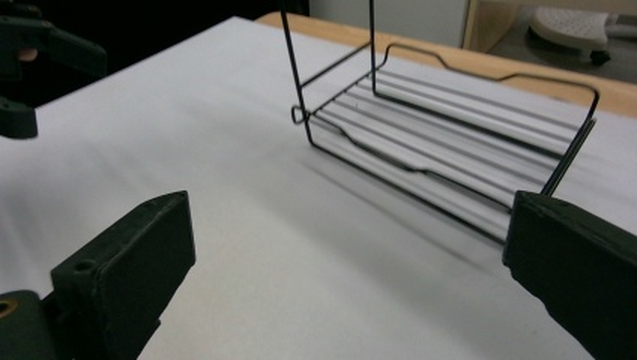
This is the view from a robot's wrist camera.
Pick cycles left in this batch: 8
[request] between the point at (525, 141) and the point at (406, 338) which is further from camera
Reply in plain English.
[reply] The point at (525, 141) is further.
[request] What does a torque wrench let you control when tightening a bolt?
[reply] The tightening torque applied
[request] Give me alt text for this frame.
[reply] A black wire rack on a white tabletop, seen between dark gripper fingers.
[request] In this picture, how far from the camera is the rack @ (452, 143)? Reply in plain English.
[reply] Roughly 30.2 cm from the viewpoint.
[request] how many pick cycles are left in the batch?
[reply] 8 pick cycles
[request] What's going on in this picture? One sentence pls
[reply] A gripper's dark fingers are open over a white-covered table with a black wire-frame rack standing near its far edge.
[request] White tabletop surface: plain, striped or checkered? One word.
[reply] Plain
